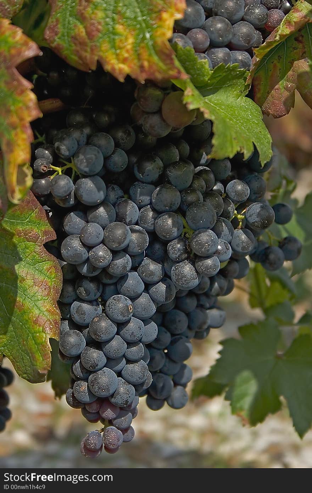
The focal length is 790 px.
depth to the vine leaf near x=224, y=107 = 448 mm
